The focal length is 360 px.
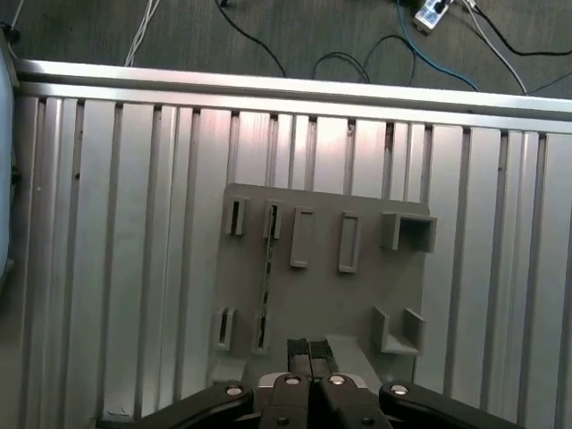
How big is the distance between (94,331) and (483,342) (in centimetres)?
39.7

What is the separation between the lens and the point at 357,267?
353mm

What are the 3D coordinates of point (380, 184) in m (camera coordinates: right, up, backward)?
(0.097, 0.036, -0.359)

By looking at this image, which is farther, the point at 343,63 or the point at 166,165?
the point at 343,63

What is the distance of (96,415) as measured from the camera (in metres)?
0.357

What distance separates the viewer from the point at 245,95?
0.361 meters

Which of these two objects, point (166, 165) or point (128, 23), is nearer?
point (166, 165)

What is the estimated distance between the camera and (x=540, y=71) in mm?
1209

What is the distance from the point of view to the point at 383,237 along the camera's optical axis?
344mm

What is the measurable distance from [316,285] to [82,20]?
4.391 feet

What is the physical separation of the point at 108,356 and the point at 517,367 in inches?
16.46

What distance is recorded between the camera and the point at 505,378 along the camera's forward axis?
0.360 m

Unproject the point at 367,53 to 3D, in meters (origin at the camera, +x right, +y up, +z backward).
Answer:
(0.282, 0.564, -1.192)

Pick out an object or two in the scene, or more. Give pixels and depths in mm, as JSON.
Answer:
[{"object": "grey holder tray", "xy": [357, 296], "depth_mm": 353}]

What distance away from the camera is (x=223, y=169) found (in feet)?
1.177

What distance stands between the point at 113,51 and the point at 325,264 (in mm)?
1216

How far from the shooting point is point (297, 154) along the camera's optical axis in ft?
1.179
